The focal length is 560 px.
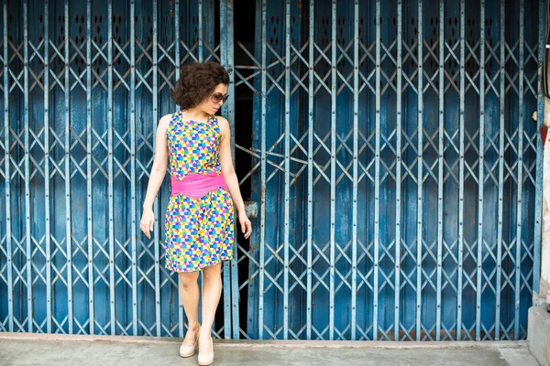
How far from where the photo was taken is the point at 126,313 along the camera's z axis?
173 inches

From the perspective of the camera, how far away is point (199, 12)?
13.4 feet

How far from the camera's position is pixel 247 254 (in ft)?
13.9

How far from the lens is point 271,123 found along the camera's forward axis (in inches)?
168

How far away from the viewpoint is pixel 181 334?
431cm

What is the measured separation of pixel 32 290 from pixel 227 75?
236 cm

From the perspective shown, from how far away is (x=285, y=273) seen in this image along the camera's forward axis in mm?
4207

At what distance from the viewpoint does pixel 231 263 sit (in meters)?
4.25

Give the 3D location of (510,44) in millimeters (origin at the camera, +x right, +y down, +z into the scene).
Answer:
(1784, -1054, 4238)

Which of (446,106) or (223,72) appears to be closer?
(223,72)

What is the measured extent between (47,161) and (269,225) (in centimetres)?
175

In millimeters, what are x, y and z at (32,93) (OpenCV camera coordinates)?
(-1876, -691, 4320)

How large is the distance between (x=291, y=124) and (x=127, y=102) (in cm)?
126

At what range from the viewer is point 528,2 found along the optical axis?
4215mm

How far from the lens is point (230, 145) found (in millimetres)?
4141

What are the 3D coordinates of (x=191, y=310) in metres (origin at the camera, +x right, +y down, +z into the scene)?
(-0.58, 0.88, 3.85)

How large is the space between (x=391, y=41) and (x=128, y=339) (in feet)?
9.87

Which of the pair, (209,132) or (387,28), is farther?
(387,28)

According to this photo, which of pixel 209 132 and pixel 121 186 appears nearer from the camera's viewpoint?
pixel 209 132

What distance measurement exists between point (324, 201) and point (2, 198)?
99.2 inches

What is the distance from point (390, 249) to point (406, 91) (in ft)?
4.04
